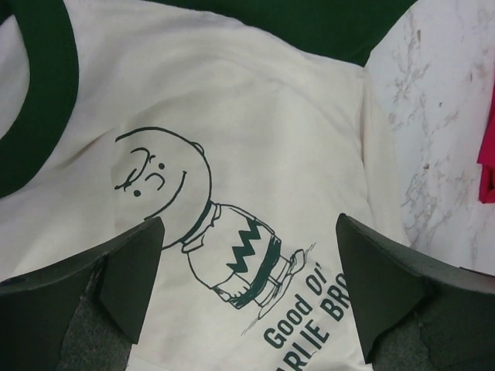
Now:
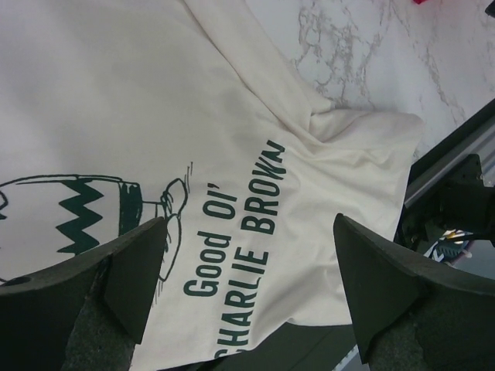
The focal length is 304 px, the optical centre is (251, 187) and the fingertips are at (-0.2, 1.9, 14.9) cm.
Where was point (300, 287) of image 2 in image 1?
out of view
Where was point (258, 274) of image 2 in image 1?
[316, 348]
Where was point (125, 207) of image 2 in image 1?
[269, 253]
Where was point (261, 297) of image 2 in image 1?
[308, 368]
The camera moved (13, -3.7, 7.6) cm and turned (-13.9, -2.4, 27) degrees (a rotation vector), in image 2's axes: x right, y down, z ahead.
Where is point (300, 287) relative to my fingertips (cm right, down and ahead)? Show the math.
Match in image 1: out of view, so can't triangulate
Depth ≈ 30.1 cm
Right of the camera = (x − centre x) × depth ÷ focal length = (300 − 251) × 30.1 ÷ 304 = 4.9 cm
Down from the camera = (y − centre y) × depth ÷ focal length = (287 − 187) × 30.1 ÷ 304 = 9.9 cm
Offset = (right, down, depth) − fingertips = (4.9, 9.9, 30.1) − (-0.2, 1.9, 14.9) = (5.1, 8.0, 15.2) cm
Is that point where the fingertips would close? no
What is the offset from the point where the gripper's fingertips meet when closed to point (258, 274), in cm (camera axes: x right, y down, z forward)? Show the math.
Match in image 1: (316, 348)
Lens distortion: small
With the camera's turn undone = (316, 348) rotated by (13.9, 2.4, -27) degrees = (369, 221)
Parallax in x = 369 − 258 = 111 px
Pixels from centre = 369 − 251 = 118 px
Depth = (focal length × move right − pixels from centre × move ahead) ÷ parallax = (304 × 13 − 118 × 7.6) ÷ 111 = (3952 − 896.8) ÷ 111 = 3055.2 ÷ 111 = 27.5 cm
Right of the camera = (x − centre x) × depth ÷ focal length = (258 − 251) × 27.5 ÷ 304 = 0.6 cm
Down from the camera = (y − centre y) × depth ÷ focal length = (274 − 187) × 27.5 ÷ 304 = 7.9 cm
Offset = (right, down, depth) − fingertips = (0.6, 7.9, 27.5) − (-0.2, 1.9, 14.9) = (0.8, 6.0, 12.6) cm
Is that point where the fingertips would close? no
